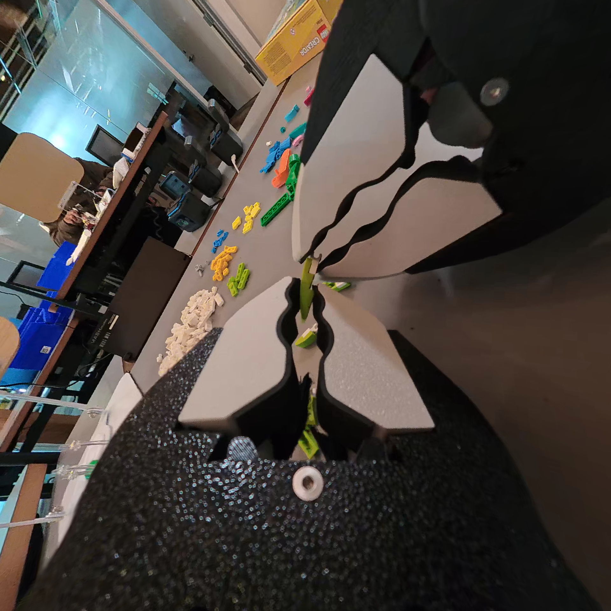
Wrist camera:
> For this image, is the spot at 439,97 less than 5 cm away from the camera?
No
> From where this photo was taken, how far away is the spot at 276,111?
Approx. 48.2 cm
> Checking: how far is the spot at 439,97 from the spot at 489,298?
Approx. 8.7 cm
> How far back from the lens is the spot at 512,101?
Approx. 6.6 cm
